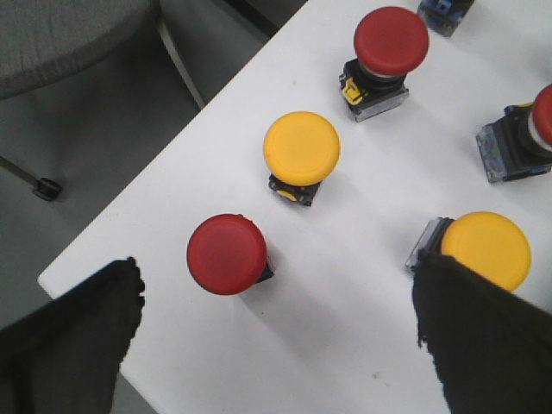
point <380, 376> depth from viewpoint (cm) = 25.3
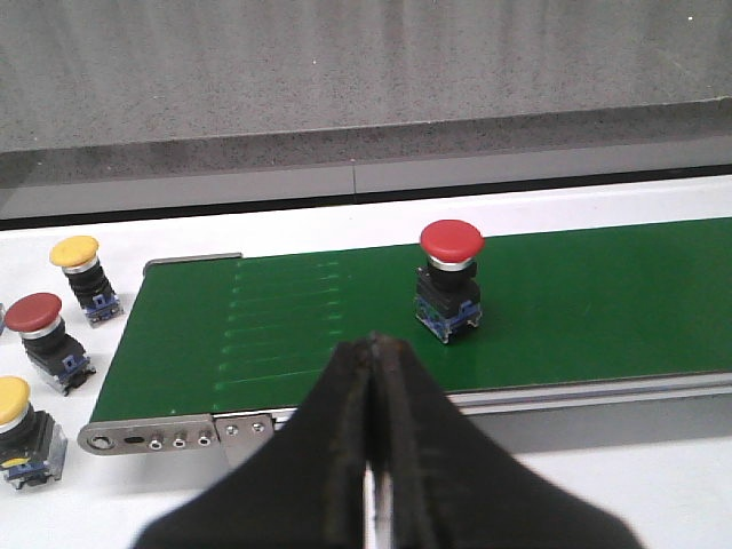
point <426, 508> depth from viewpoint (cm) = 6.4
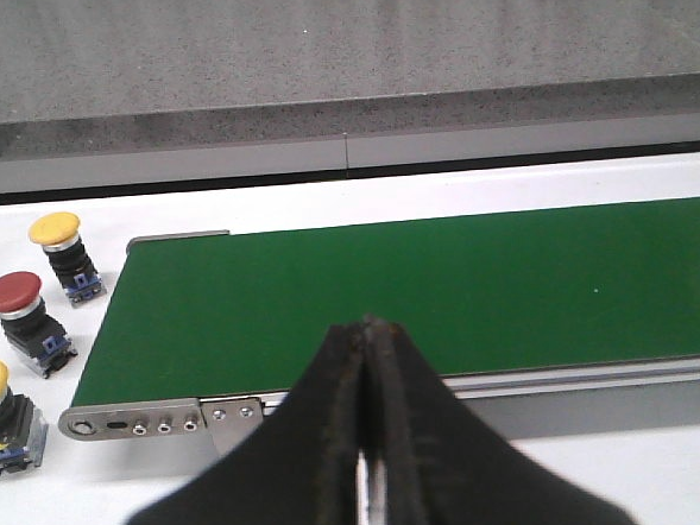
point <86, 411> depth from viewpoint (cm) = 34.0
